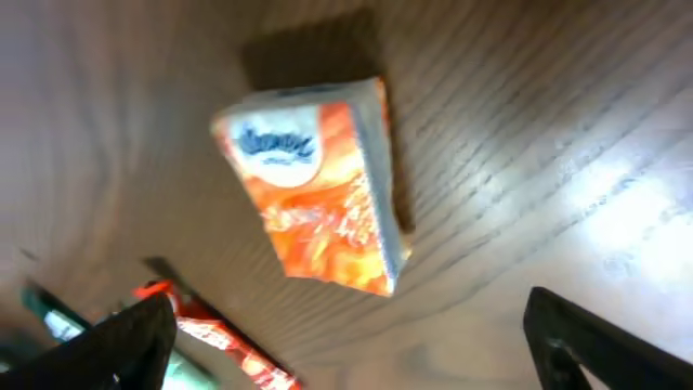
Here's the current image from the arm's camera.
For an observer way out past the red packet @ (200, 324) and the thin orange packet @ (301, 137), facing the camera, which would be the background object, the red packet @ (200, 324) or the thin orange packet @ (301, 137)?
the thin orange packet
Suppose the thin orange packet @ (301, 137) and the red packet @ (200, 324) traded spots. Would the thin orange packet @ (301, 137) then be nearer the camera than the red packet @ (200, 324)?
no
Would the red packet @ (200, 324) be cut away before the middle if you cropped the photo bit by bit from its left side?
yes
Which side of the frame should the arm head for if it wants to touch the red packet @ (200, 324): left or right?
left
